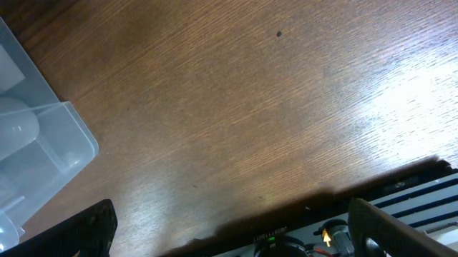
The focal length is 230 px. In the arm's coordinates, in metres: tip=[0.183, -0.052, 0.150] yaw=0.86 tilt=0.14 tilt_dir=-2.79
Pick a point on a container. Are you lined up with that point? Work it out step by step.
Container: at (51, 149)
Spot straight below the gripper: (246, 107)
Offset right in the image ≈ -0.247 m
Offset up in the image ≈ -0.065 m
Image right, in the arm's axes = (cos(yaw), sin(yaw)) = (cos(0.86), sin(0.86)) = (0.652, 0.758)
Image up, in the arm's axes = (-sin(yaw), cos(yaw)) = (-0.758, 0.652)
Move = offset right × image right + offset up × image up = -0.247 × (0.652, 0.758) + (-0.065) × (-0.758, 0.652) = (-0.112, -0.230) m
Goal = tip + move = (0.183, -0.052) + (-0.112, -0.230) = (0.071, -0.282) m
Distance to move = √((-0.112)² + (-0.230)²) = 0.256 m
Lined up (within 0.02 m)? 0.256 ≥ 0.02, so no
